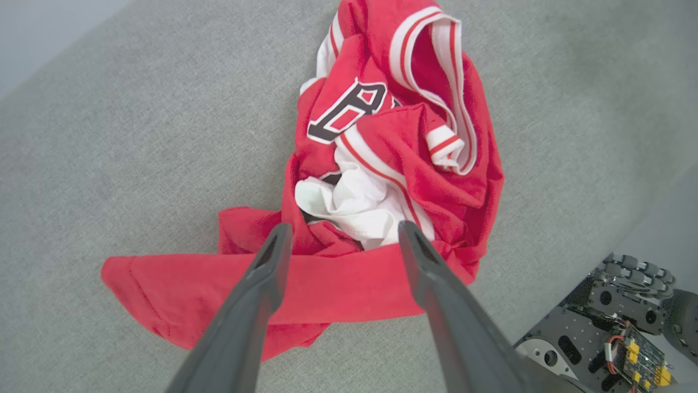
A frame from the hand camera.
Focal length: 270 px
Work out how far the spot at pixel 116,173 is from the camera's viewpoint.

0.235 m

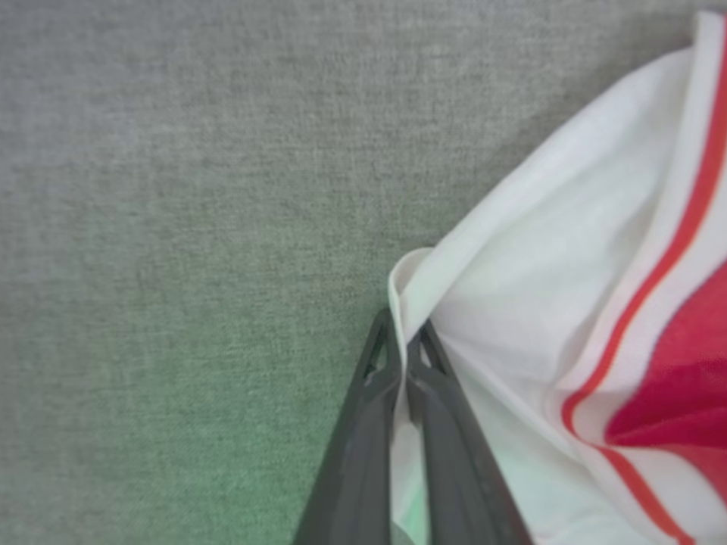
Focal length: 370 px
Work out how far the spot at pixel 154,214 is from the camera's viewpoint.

0.104 m

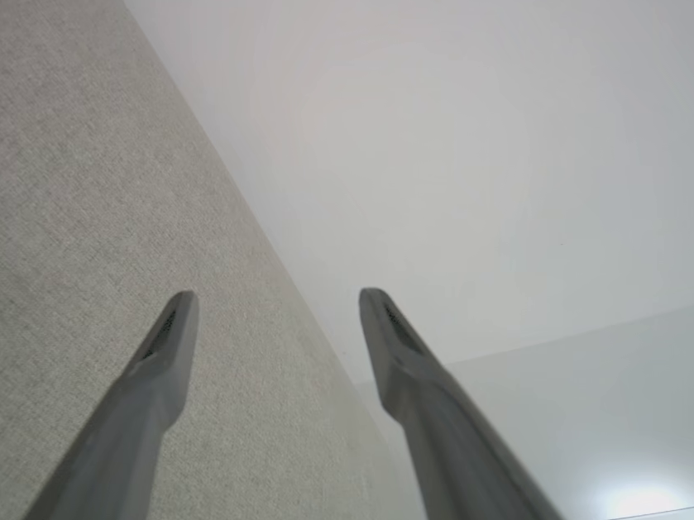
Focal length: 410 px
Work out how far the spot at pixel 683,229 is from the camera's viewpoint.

0.681 m

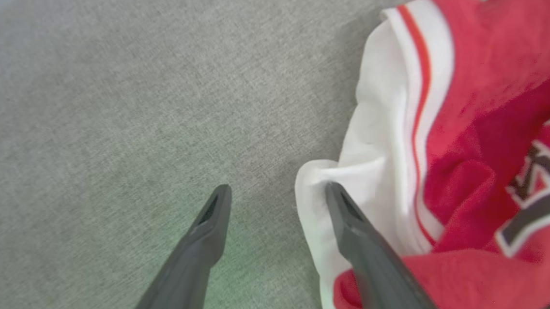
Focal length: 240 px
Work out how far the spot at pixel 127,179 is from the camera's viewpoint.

0.134 m

